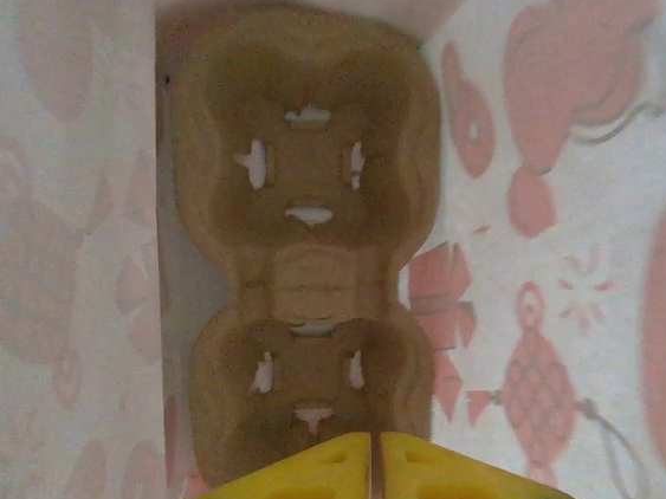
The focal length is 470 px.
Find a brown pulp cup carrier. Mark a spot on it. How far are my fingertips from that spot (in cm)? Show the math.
Where the fingertips would meet: pixel (375, 457), depth ~ 9.3 cm
Brown pulp cup carrier: pixel (305, 109), depth ~ 22.0 cm
Forward = object depth - fingertip depth = 22.0 - 9.3 = 12.7 cm
Right of the fingertips ~ -3.2 cm
Down from the fingertips ~ -11.7 cm
Total distance = sqrt(forward**2 + right**2 + down**2) = sqrt(12.7**2 + (-3.2)**2 + (-11.7)**2) = 17.6 cm
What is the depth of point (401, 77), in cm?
19.3
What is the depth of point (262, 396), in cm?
23.5
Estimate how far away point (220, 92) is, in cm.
19.1
